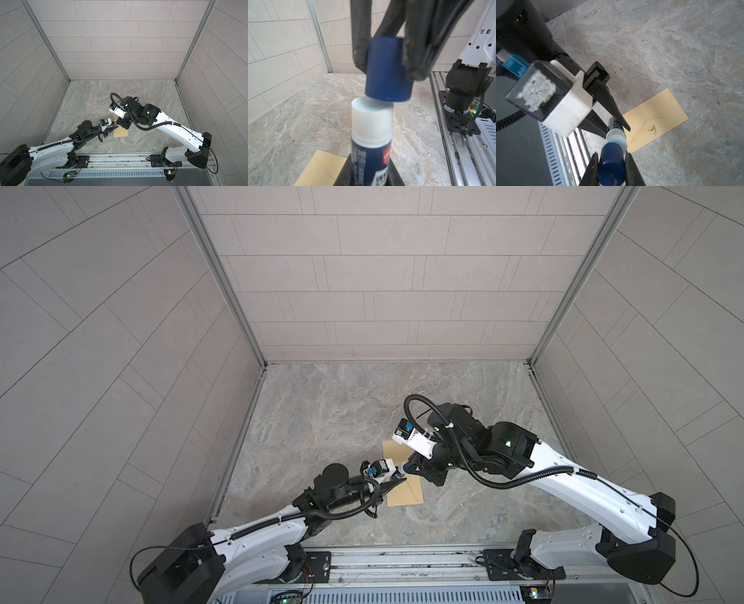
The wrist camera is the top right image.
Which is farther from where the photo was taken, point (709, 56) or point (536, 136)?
point (709, 56)

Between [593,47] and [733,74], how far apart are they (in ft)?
1.59

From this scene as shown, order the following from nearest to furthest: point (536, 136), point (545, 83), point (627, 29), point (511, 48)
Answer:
point (545, 83), point (511, 48), point (536, 136), point (627, 29)

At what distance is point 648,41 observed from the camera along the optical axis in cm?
41.7

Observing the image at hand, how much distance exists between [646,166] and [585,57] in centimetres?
41.4

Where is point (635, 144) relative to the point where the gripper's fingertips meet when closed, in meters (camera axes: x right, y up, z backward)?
(0.056, -0.095, -0.230)

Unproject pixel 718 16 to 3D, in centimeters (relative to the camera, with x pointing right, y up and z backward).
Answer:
(35.6, 25.8, -43.1)

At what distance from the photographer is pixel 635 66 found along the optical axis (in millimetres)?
392

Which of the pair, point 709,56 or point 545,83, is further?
point 709,56

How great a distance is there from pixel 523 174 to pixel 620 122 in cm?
40.4

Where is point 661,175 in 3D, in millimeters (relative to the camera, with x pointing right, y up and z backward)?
(120, -226, -299)

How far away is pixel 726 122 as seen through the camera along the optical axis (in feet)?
1.09

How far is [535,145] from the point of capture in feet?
1.06

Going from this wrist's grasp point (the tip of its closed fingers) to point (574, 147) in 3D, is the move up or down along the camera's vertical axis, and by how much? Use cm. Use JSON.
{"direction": "down", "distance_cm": 11.2}

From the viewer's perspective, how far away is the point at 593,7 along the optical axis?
0.47 m

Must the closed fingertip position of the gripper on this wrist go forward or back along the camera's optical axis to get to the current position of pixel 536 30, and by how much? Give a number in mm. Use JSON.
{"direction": "forward", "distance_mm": 26}

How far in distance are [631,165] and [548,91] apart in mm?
72

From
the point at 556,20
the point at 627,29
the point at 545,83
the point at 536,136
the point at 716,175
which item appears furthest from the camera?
the point at 556,20

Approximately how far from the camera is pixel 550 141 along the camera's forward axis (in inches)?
12.87

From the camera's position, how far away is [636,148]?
31.8cm

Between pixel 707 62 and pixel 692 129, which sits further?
pixel 707 62

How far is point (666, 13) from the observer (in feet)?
1.46

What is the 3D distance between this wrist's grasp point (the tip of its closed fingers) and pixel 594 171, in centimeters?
2.5

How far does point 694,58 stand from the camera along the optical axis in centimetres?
39.1

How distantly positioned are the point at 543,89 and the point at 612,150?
0.07 meters

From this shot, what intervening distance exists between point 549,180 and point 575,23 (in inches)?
21.97

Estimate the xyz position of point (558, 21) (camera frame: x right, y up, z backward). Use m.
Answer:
(-0.274, 0.295, -0.464)
